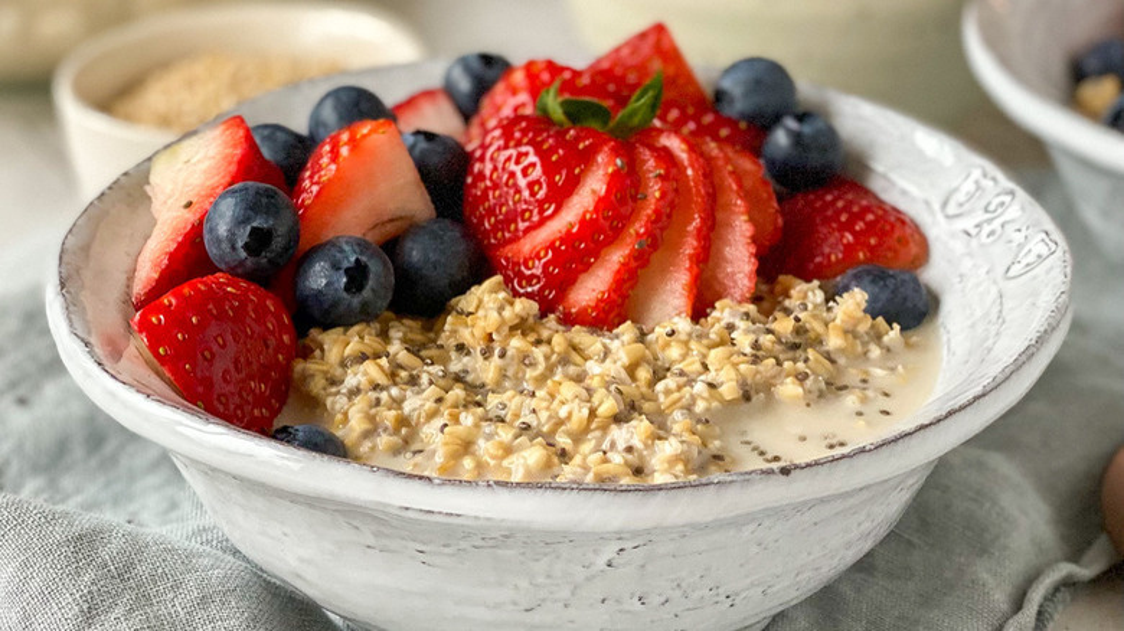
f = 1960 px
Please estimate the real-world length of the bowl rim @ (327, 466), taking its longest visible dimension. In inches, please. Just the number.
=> 5.4
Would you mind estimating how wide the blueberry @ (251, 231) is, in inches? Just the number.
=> 0.6
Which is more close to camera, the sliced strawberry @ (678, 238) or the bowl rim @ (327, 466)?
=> bowl rim
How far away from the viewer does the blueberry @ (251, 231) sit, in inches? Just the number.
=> 12.7
